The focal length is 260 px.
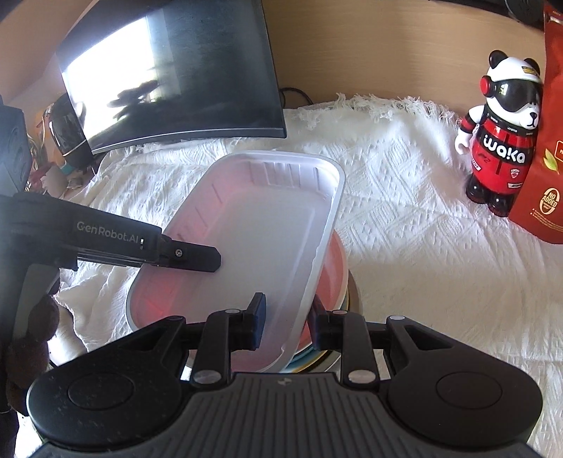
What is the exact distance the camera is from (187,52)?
1.142 feet

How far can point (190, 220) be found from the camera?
18.5cm

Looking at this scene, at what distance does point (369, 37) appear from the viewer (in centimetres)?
32.1

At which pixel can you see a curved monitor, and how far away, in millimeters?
(176,70), 385 millimeters

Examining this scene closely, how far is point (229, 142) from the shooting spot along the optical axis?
1.428ft

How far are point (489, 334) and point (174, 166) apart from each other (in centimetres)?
59.1

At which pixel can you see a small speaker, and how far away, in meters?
(69,130), 0.638 meters

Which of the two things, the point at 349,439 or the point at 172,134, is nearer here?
the point at 349,439

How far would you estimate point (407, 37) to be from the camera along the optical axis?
29.2 centimetres

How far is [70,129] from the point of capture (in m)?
0.64

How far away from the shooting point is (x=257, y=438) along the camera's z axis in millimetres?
39

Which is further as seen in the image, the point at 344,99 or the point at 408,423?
the point at 344,99

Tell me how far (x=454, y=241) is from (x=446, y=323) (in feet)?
0.40

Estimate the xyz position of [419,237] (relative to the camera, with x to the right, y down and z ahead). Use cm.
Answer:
(18.6, 0.0, 32.7)

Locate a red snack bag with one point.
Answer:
[552, 141]

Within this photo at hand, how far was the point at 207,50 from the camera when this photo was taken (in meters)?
0.33

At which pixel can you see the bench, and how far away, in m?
[387,46], 0.320 m

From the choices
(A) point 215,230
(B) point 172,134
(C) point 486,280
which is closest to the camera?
(A) point 215,230

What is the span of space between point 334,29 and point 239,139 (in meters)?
0.26

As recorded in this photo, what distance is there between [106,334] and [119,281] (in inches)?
3.84

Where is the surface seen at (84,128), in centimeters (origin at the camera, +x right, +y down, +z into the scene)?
(-67.0, -36.7, 64.3)
